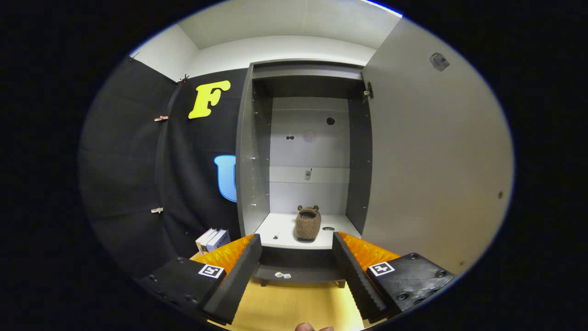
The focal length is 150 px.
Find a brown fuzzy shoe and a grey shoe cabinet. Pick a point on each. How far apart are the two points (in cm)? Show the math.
Brown fuzzy shoe: pixel (308, 222), depth ≈ 37.8 cm
Grey shoe cabinet: pixel (248, 151), depth ≈ 38.9 cm
Gap across the image ≈ 27.0 cm
Depth gap = 38.9 − 37.8 = 1.1 cm
Total distance = √(gap across the image² + depth gap²) = √(27.0² + 1.1²) = 27.0 cm
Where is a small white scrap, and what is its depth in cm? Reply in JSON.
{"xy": [280, 275], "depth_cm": 40.7}
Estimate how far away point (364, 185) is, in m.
0.425
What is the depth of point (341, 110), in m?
0.594
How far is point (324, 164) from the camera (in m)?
0.613
